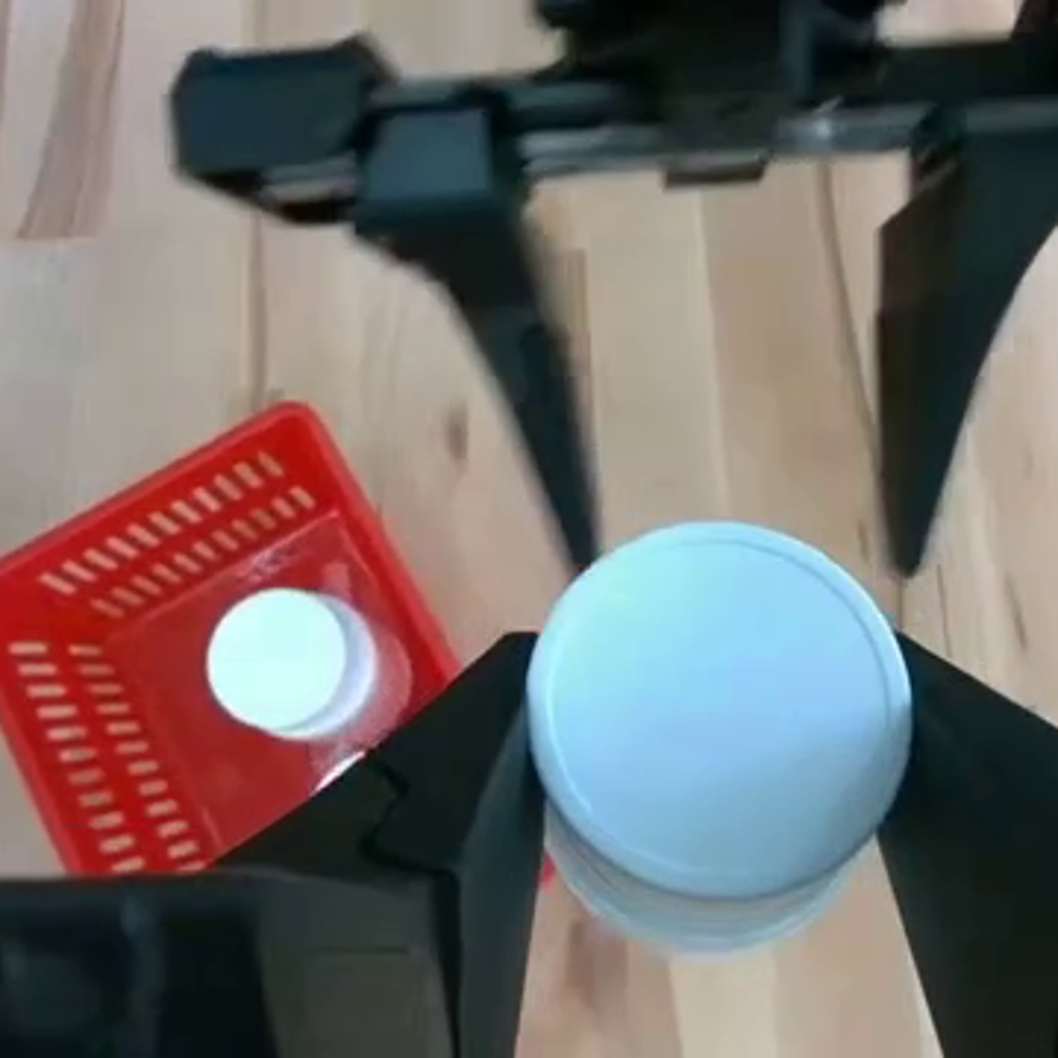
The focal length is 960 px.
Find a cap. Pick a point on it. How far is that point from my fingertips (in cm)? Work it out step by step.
Where the fingertips would meet: pixel (725, 689), depth ~ 10.9 cm
Cap: pixel (718, 689), depth ~ 8.6 cm
Ahead = object depth - fingertip depth = 8.6 - 10.9 = -2.3 cm
Right of the fingertips ~ -0.3 cm
Down from the fingertips ~ -0.4 cm
Straight-line distance = sqrt(ahead**2 + right**2 + down**2) = sqrt((-2.3)**2 + (-0.3)**2 + (-0.4)**2) = 2.4 cm
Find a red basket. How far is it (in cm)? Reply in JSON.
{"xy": [86, 615], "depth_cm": 30.0}
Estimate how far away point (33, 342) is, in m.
0.34
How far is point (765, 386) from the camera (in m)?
0.34
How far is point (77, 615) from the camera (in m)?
0.30
